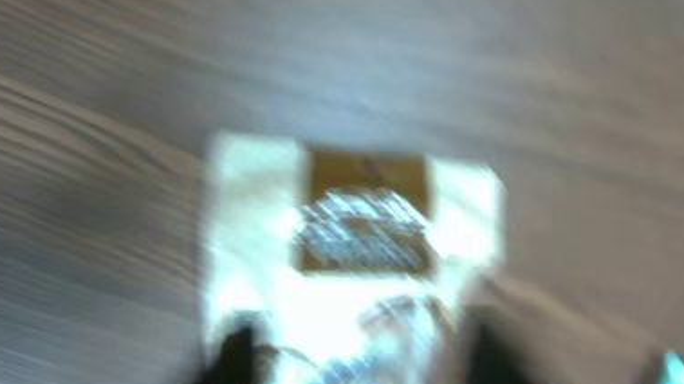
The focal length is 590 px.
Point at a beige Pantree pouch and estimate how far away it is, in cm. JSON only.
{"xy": [356, 237], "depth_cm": 28.7}
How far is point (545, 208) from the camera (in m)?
0.338
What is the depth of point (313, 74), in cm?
30.0
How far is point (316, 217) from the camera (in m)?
0.286
